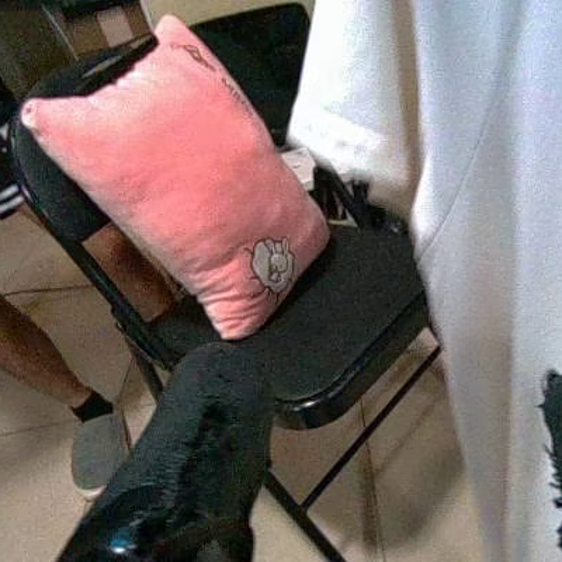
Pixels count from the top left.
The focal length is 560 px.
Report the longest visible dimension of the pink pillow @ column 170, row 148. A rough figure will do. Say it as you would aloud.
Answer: Three hundred thirty-nine millimetres
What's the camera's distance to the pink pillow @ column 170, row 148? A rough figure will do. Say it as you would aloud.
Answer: Six hundred eighty-nine millimetres
